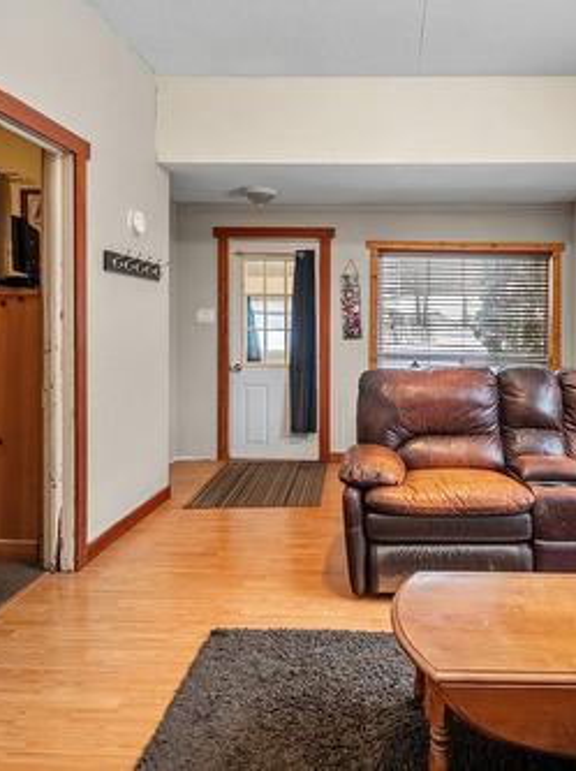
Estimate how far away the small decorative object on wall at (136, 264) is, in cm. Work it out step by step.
Edge pixels: (102, 260), (163, 272)
Physical span ~ 35.8 cm
Apparent span = sqrt((163 - 102)**2 + (272 - 260)**2) = 62 px
Focal length ~ 670 px
Depth = focal length * physical span / apparent span = 670 * 35.8 / 62 = 386.9 cm
